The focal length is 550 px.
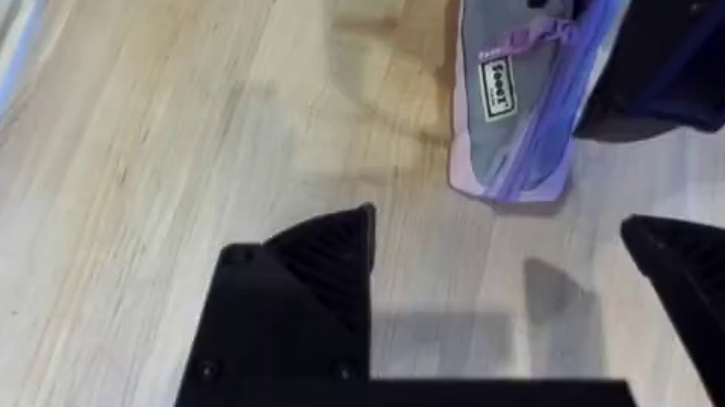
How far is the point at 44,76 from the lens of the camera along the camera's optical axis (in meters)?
0.382

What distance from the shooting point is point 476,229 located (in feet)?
1.138

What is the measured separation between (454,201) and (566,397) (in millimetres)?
252

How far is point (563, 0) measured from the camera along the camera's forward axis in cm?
28.0

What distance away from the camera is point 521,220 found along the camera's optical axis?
1.142ft

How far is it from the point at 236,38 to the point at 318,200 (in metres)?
0.133

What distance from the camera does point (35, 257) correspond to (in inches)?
13.71

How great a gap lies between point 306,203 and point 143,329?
0.402 feet

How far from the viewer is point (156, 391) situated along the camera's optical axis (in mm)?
326

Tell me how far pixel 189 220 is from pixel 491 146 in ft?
0.630

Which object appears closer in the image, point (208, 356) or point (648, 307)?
point (208, 356)

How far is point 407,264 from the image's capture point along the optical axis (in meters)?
0.342

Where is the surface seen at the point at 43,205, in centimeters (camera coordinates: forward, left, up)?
(35.7, 20.3, -0.1)

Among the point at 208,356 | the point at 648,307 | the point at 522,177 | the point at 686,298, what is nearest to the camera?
the point at 208,356

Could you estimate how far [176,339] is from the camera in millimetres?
333

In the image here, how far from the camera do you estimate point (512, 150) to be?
0.991 feet

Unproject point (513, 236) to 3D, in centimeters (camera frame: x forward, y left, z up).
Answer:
(34.5, -9.5, -2.1)

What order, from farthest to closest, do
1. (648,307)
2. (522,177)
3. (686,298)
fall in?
(648,307) → (522,177) → (686,298)

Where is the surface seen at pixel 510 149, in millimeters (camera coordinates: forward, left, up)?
(303, -82, 30)

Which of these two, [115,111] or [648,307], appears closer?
[648,307]

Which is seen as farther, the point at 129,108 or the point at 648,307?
the point at 129,108

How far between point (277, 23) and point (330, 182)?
0.124 metres

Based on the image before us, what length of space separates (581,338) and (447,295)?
8.3 centimetres
